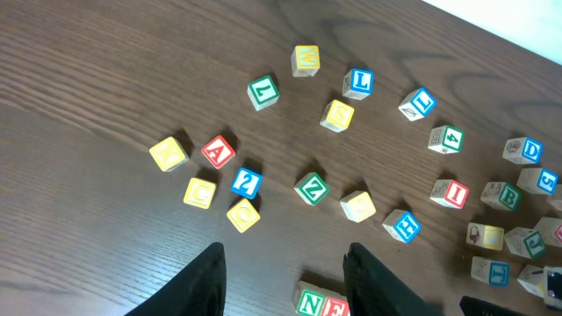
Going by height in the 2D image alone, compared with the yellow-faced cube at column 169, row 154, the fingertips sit lower.
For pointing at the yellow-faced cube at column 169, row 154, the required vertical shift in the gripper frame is down.
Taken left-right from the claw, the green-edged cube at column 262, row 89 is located 25 millimeters left.
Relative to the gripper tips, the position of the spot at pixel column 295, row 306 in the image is lower.
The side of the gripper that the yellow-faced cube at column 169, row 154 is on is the left.
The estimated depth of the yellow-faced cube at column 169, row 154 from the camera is 326 millimeters.
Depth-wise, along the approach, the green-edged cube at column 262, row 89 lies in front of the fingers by 280 millimeters.
